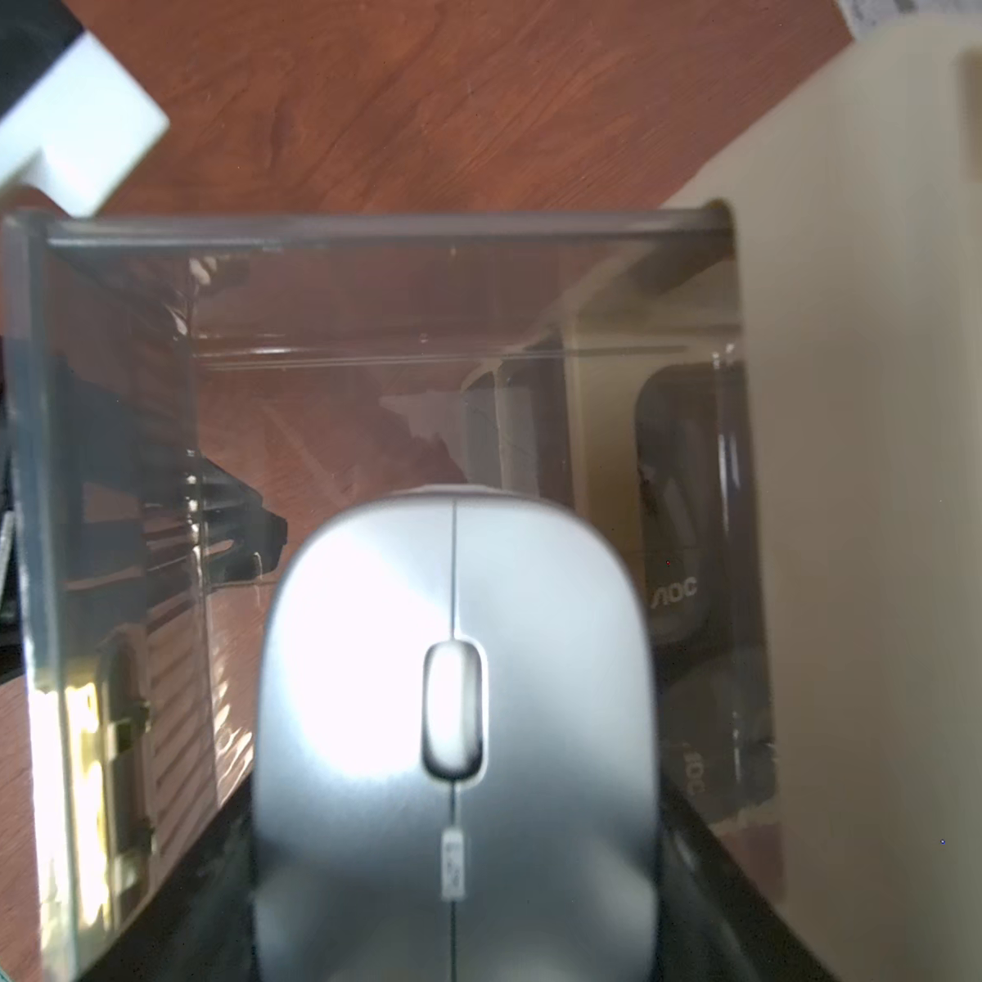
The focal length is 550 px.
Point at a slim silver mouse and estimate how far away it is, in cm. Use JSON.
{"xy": [457, 762], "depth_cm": 7.3}
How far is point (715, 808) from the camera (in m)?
0.198
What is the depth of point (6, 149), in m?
0.113
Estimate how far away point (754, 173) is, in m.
0.087
